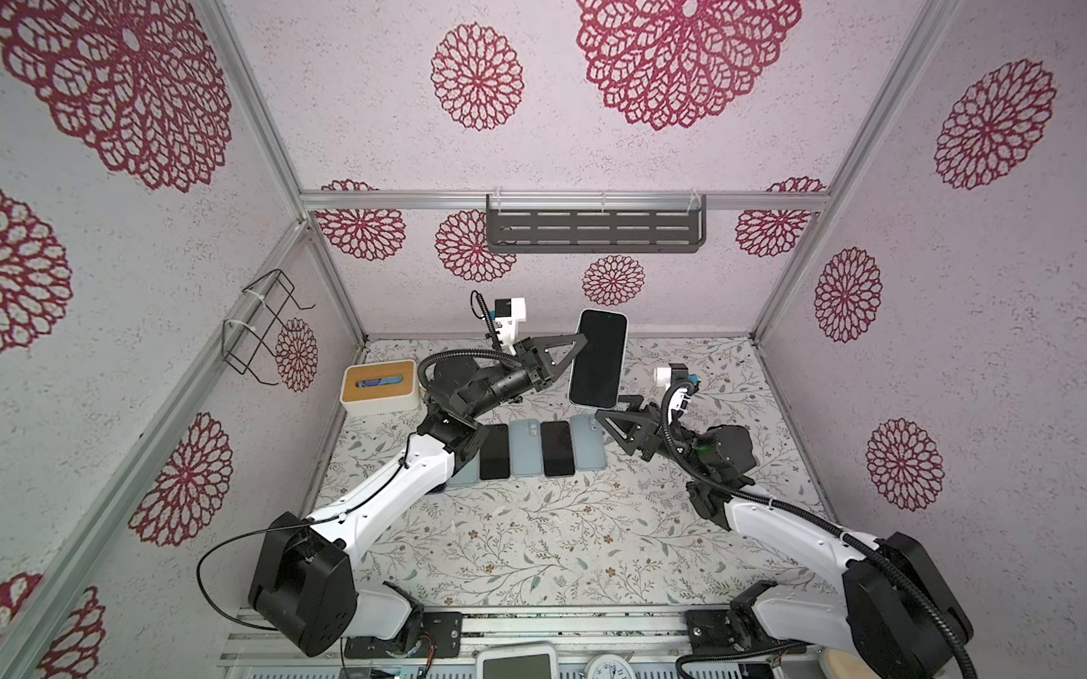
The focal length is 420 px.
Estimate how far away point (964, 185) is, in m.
0.68
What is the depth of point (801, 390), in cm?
112.0
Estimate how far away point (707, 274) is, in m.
1.13
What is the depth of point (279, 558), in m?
0.42
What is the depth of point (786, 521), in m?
0.53
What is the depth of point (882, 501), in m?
0.84
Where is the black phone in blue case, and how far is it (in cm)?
(558, 456), 97.9 cm
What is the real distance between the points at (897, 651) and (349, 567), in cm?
54.9
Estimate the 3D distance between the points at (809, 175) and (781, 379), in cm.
53.7
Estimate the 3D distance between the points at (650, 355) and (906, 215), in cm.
60.6
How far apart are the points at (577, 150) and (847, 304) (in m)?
0.69
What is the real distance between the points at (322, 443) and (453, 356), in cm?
70.9
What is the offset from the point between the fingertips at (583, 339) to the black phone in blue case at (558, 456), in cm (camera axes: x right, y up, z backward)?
-2.4, -24.2, -34.7
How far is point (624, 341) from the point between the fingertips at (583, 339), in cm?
6.0
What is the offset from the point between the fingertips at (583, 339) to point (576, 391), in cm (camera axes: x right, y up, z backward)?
-1.2, -7.9, 1.0
